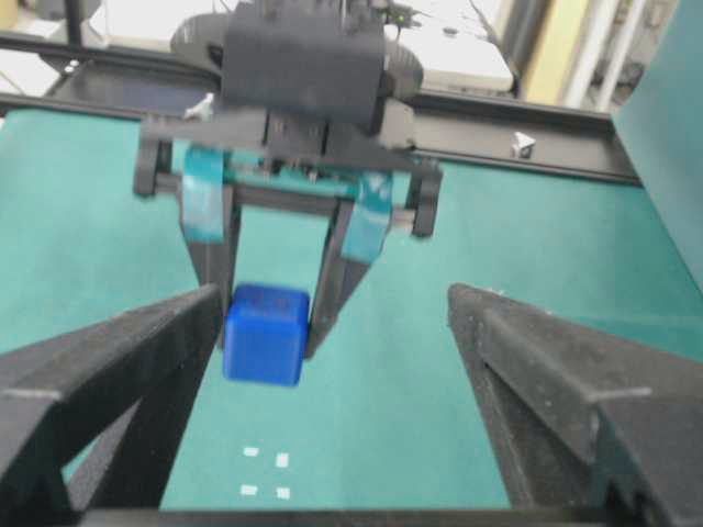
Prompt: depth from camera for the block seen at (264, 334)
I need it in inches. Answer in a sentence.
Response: The block seen at (264, 334) has a depth from the camera of 10.5in.

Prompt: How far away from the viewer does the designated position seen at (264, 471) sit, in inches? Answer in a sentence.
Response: In camera coordinates, the designated position seen at (264, 471) has a depth of 17.0in.

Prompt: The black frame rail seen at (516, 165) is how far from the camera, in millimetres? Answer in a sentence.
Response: Measured from the camera, the black frame rail seen at (516, 165) is 759mm away.

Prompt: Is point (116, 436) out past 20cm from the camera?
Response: no

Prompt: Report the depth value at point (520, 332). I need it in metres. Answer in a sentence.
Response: From where the picture was taken, point (520, 332) is about 0.115m away.

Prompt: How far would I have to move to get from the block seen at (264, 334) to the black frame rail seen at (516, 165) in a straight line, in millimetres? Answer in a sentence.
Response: A string stretched from the block seen at (264, 334) to the black frame rail seen at (516, 165) would measure 554mm.

